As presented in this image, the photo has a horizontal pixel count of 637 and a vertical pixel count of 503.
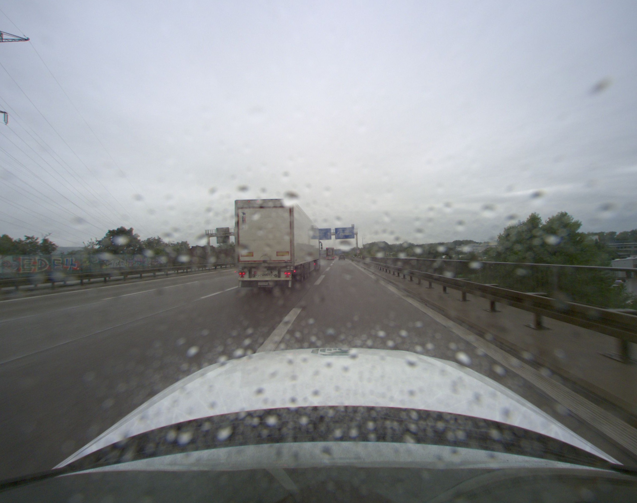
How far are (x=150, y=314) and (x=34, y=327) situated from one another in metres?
2.20

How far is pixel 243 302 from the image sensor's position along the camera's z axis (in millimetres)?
8113

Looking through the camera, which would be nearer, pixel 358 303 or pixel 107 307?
pixel 358 303

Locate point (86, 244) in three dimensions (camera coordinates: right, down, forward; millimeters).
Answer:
(-38769, -1156, 44023)

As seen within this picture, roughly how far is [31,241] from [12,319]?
1725 inches

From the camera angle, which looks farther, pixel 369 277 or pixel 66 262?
pixel 66 262

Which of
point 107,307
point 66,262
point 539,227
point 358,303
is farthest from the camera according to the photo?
point 66,262

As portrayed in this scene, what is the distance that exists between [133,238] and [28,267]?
1972 centimetres

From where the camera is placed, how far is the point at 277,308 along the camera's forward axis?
7463 mm

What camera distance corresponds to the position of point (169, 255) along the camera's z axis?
54.1 m

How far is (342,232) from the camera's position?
77514mm

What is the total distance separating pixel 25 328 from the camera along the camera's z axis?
6.01 m

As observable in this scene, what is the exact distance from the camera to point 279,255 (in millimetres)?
10002

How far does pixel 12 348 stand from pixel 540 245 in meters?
37.2

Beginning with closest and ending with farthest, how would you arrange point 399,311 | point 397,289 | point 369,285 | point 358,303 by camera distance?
1. point 399,311
2. point 358,303
3. point 397,289
4. point 369,285

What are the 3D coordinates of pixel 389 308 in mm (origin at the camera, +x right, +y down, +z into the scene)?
(2029, 1583, 7050)

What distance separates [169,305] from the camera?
8323mm

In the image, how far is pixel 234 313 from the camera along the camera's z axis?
7031mm

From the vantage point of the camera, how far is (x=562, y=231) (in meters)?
26.2

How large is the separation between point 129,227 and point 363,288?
174 feet

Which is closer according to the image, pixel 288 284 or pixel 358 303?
pixel 358 303

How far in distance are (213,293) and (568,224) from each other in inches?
1377

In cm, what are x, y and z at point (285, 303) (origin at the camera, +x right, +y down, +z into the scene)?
(-106, 164, 816)
